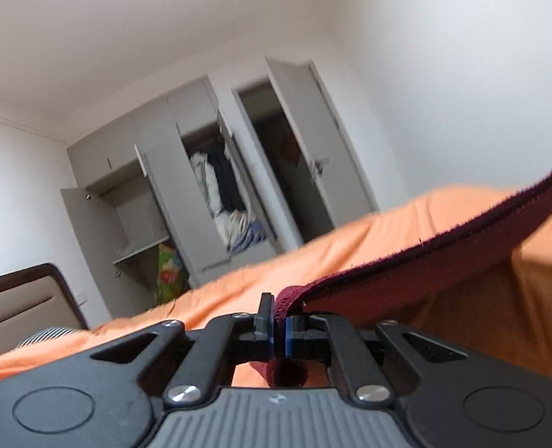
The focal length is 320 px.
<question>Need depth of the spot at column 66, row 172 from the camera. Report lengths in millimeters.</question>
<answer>2800 mm</answer>
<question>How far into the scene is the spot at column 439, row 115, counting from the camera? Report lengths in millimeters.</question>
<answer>2089 mm</answer>
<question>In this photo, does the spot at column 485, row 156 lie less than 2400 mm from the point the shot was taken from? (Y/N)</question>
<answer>Y</answer>
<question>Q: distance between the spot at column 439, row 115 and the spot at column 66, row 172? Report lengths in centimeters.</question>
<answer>343.1 cm</answer>
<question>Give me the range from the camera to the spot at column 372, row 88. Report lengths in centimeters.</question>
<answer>282.3 cm</answer>
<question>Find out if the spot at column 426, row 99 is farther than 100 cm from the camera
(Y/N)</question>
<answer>Y</answer>
